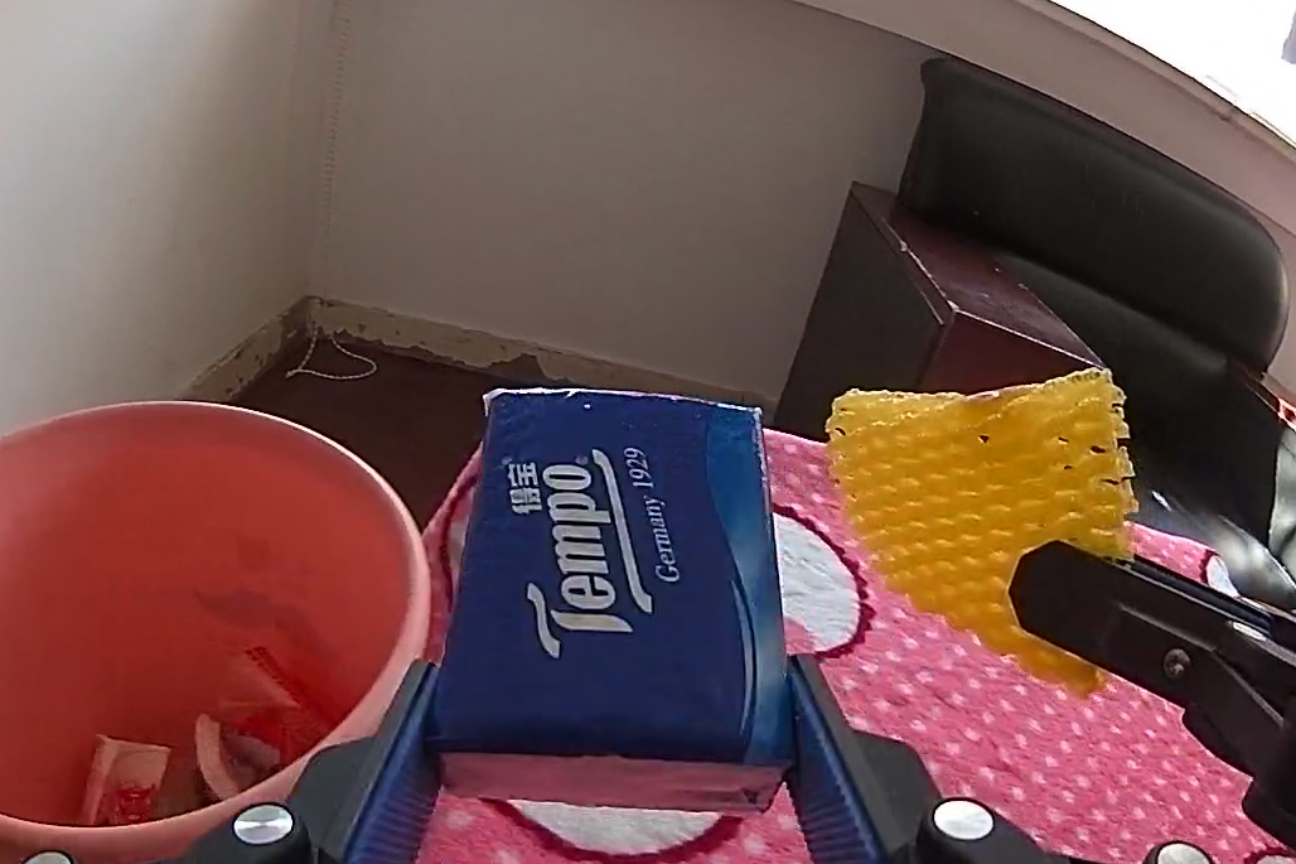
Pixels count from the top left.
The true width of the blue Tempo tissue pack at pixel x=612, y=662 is 51 mm.
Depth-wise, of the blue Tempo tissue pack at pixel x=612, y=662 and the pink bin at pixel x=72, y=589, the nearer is the blue Tempo tissue pack.
